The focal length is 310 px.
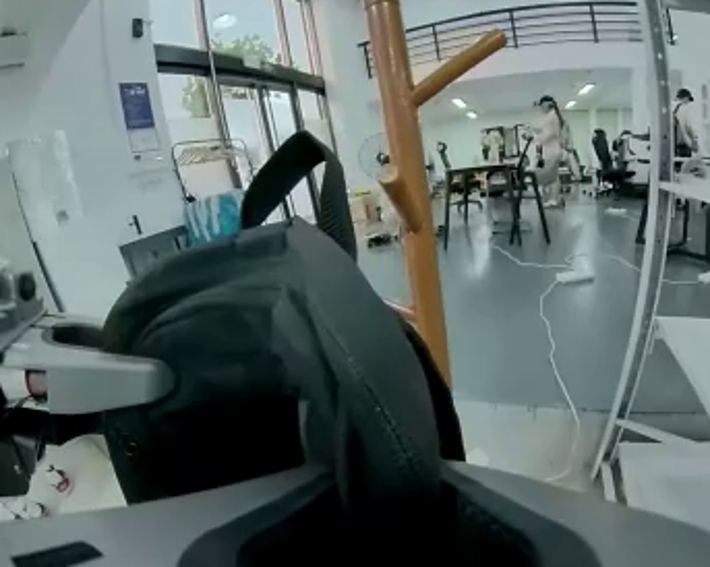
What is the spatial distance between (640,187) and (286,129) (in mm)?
5299

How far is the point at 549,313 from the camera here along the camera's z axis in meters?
1.421

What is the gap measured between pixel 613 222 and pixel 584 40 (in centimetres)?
382.0

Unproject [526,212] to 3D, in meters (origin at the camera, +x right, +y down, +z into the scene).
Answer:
(2.083, -0.910, 3.440)

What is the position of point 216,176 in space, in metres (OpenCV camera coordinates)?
(-1.620, -1.241, 3.465)

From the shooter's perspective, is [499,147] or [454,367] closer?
[454,367]

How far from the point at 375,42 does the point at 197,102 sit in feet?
13.228

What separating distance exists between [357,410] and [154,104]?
364.4cm

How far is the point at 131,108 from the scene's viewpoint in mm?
2407

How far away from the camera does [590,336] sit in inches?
45.12

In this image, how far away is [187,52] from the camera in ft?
9.750

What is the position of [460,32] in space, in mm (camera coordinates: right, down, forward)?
(1788, -4671, 4700)

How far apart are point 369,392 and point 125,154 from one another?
10.828 ft

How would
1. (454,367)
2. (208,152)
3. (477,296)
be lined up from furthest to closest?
(208,152) > (477,296) > (454,367)

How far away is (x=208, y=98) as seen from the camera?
3377 millimetres

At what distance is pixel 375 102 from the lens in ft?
18.736

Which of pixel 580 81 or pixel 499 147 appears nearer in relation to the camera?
pixel 499 147

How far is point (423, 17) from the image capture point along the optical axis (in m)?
4.816

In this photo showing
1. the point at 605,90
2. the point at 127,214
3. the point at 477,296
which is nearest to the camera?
the point at 477,296

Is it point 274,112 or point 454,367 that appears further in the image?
point 274,112

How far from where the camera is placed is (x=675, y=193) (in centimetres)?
43.5

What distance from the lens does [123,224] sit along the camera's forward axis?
2388mm

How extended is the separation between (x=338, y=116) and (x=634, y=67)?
517.1cm
